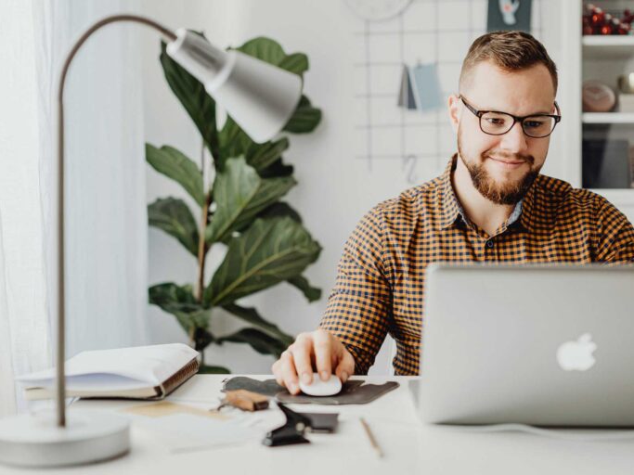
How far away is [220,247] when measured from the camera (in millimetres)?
3152

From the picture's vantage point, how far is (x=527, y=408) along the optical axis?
1.02 metres

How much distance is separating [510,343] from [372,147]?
224 centimetres

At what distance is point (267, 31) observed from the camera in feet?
10.3

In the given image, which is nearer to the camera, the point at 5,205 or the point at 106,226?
the point at 5,205

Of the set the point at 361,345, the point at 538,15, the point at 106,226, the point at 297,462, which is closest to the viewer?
the point at 297,462

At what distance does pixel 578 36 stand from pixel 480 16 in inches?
14.6

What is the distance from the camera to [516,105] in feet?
5.65

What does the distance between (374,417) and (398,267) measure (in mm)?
641

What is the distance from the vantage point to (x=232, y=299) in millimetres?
2860

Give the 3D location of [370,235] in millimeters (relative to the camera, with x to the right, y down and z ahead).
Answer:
(110, -5, 1765)

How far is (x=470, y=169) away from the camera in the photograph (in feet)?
5.81

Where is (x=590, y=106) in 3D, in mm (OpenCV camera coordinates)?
(953, -457, 3010)

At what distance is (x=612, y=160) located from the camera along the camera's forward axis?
302 centimetres

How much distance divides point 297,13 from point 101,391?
7.25 ft

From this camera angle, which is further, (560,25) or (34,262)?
(560,25)

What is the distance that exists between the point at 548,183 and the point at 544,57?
27 cm

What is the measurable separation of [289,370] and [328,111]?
1.99 m

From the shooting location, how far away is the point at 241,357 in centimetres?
321

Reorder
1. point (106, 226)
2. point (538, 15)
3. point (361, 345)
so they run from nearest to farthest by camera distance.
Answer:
point (361, 345)
point (106, 226)
point (538, 15)

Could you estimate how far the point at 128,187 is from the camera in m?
2.77

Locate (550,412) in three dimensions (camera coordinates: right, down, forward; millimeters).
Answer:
(277, 207, 1024)

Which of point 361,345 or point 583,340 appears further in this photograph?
point 361,345
